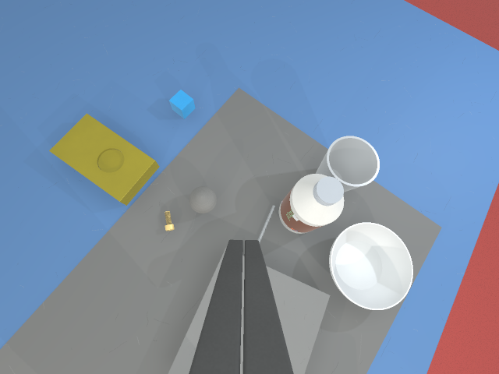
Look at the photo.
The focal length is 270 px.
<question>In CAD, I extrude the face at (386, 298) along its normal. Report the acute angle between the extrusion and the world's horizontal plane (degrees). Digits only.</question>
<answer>24</answer>
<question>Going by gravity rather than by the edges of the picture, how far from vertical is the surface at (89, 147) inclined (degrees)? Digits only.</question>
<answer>90</answer>
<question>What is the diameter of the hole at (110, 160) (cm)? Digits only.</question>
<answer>4</answer>
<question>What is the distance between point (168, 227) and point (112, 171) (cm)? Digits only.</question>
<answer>12</answer>
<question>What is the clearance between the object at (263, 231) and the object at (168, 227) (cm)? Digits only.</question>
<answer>12</answer>
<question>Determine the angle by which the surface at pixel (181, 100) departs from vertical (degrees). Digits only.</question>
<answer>90</answer>
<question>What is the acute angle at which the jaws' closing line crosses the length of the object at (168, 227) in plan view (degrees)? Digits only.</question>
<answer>76</answer>
